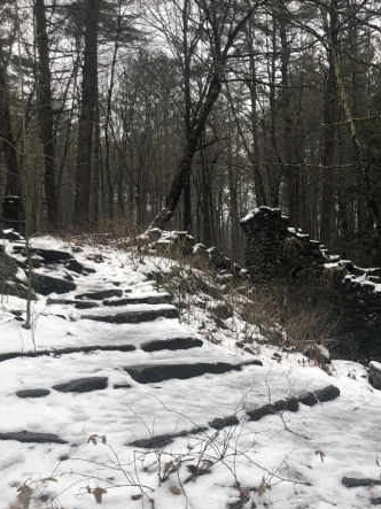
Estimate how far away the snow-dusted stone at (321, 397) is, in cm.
407.8
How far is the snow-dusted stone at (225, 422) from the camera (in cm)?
308.4
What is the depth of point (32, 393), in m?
3.146
